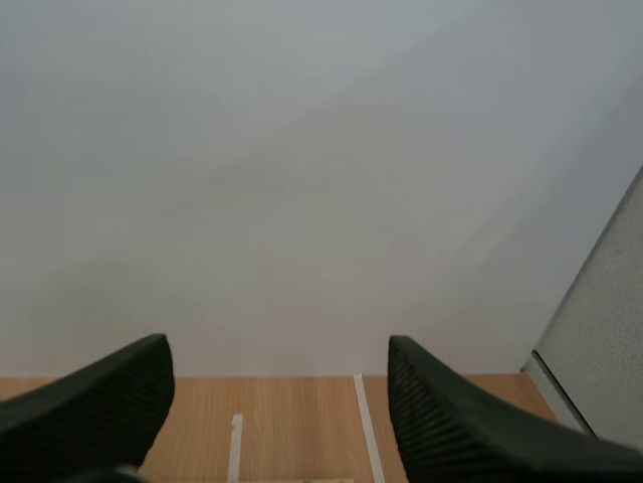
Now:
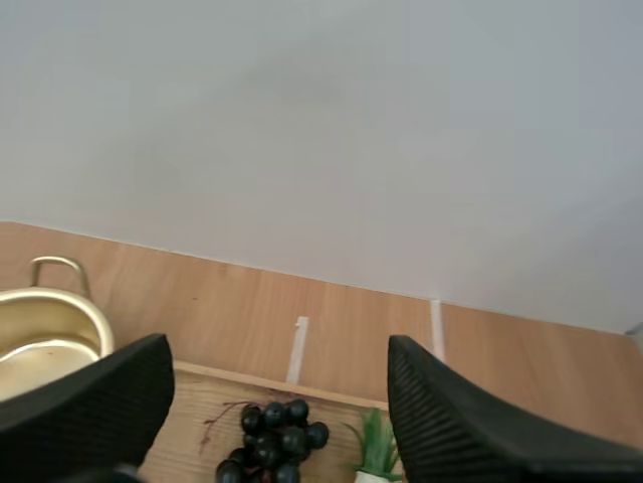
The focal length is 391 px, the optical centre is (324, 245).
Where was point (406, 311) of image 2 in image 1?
[332, 390]
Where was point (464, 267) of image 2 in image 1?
[372, 340]
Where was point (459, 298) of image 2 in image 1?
[377, 369]
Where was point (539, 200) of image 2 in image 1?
[412, 275]
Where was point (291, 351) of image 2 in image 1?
[229, 450]
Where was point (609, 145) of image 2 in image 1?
[445, 228]
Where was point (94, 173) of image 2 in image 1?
[20, 312]
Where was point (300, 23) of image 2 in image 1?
[197, 173]
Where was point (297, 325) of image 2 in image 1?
[233, 424]
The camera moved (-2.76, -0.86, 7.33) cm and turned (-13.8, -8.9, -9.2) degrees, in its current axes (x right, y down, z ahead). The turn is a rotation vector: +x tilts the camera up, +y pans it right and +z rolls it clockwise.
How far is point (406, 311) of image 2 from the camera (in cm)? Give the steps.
In image 1: (332, 390)
Lens distortion: small
Corrected for the turn = (332, 390) rotated by (13.8, 8.9, 9.2) degrees = (376, 295)
Shift in x = 376 - 406 = -30 px
Pixels from centre = 376 - 324 = 52 px
Depth = (focal length * move right - pixels from centre * move ahead) / shift = (391 * (-2.76) - 52 * 7.33) / (-30) = (-1079.16 - 381.16) / (-30) = -1460.32 / (-30) = 48.7 cm
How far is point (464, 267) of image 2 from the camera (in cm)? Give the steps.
In image 1: (372, 340)
Lens distortion: small
Corrected for the turn = (372, 340) rotated by (13.8, 8.9, 9.2) degrees = (424, 257)
Shift in x = 424 - 464 = -40 px
Pixels from centre = 424 - 324 = 100 px
Depth = (focal length * move right - pixels from centre * move ahead) / shift = (391 * (-2.76) - 100 * 7.33) / (-40) = (-1079.16 - 733) / (-40) = -1812.16 / (-40) = 45.3 cm
